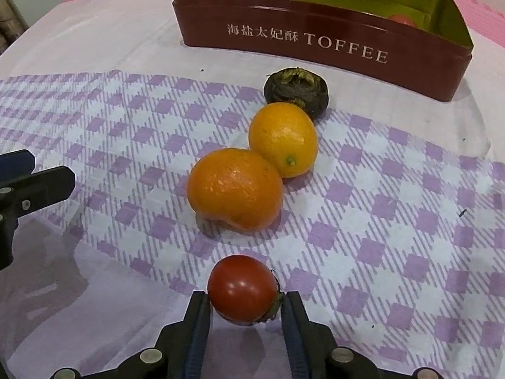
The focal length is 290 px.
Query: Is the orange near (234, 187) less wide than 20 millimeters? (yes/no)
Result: No.
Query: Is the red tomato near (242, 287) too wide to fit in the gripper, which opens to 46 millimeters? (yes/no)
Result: No.
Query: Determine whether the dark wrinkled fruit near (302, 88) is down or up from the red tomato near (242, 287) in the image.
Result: Up.
